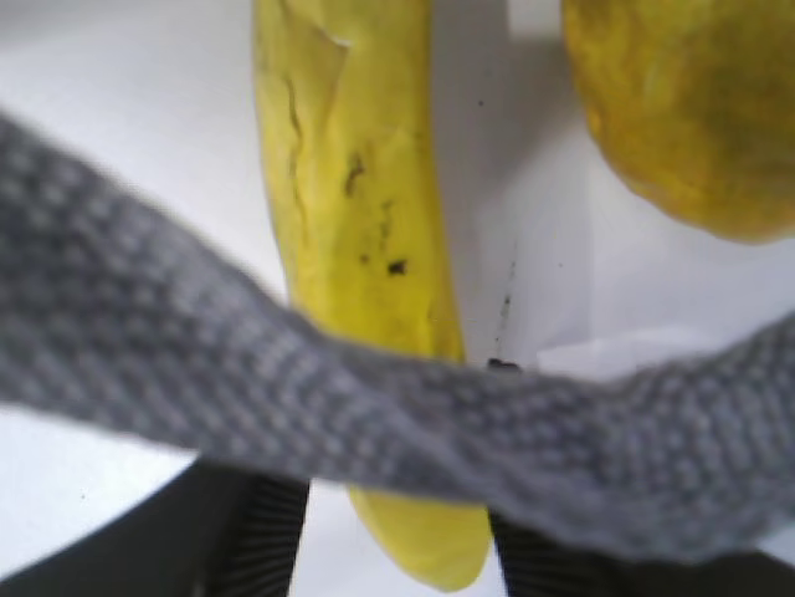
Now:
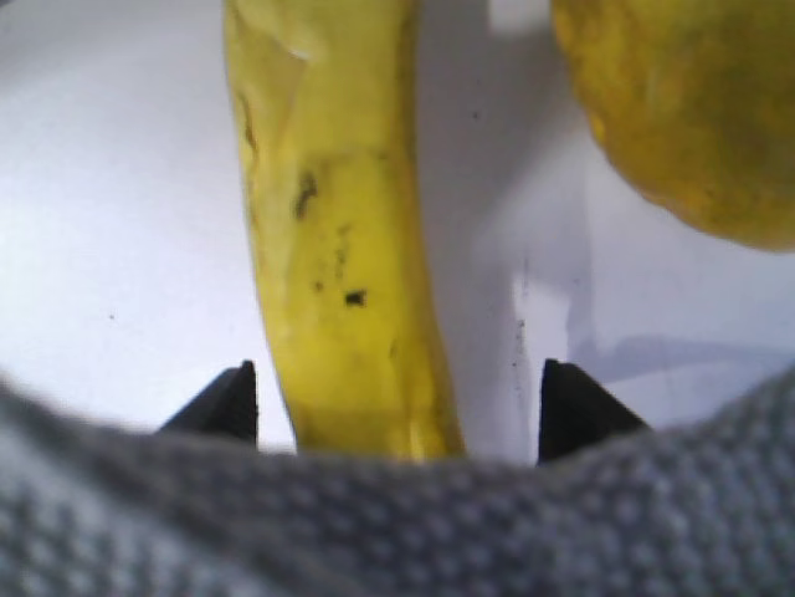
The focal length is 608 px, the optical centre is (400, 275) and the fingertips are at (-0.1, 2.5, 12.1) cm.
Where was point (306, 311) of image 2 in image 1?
[352, 283]
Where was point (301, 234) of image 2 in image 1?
[349, 210]
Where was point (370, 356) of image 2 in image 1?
[409, 320]
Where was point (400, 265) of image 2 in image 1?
[435, 239]
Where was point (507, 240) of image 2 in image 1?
[507, 223]
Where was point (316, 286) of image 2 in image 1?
[361, 259]
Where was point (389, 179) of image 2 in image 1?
[423, 159]
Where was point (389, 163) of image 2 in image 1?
[423, 144]
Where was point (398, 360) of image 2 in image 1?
[434, 321]
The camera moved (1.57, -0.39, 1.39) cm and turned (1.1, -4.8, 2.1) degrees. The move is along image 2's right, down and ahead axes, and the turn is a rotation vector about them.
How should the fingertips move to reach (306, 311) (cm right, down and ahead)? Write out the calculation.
Same point in image 1: (352, 283)
Lens distortion: small
Without the rotation = (352, 283) rotated by (-1.1, 4.8, -2.1) degrees = (404, 295)
Disparity in x = 404 - 306 = 98 px
Pixels from centre = 404 - 400 = 4 px
Depth = (focal length × move right - pixels from centre × move ahead) / disparity = (608 × 1.57 - 4 × 1.39) / 98 = (954.56 - 5.56) / 98 = 949 / 98 = 9.7 cm
Right of the camera = (x - centre x) × depth / focal length = (306 - 400) × 9.7 / 608 = -1.5 cm
Down from the camera = (y - centre y) × depth / focal length = (311 - 275) × 9.7 / 608 = 0.6 cm
From the fingertips = (right, down, depth) - fingertips = (-1.5, 0.6, 9.7) - (-0.1, 2.5, 12.1) = (-1.4, -1.9, -2.4) cm
Between the fingers? no
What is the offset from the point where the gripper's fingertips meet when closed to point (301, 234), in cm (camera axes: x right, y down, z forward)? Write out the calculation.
Same point in image 1: (349, 210)
Lens distortion: small
Without the rotation = (349, 210) rotated by (-1.1, 4.8, -2.1) degrees = (398, 223)
Disparity in x = 398 - 301 = 97 px
Pixels from centre = 398 - 400 = -2 px
Depth = (focal length × move right - pixels from centre × move ahead) / disparity = (608 × 1.57 - (-2) × 1.39) / 97 = (954.56 - (-2.78)) / 97 = 957.34 / 97 = 9.9 cm
Right of the camera = (x - centre x) × depth / focal length = (301 - 400) × 9.9 / 608 = -1.6 cm
Down from the camera = (y - centre y) × depth / focal length = (234 - 275) × 9.9 / 608 = -0.7 cm
From the fingertips = (right, down, depth) - fingertips = (-1.6, -0.7, 9.9) - (-0.1, 2.5, 12.1) = (-1.5, -3.2, -2.2) cm
Between the fingers? no
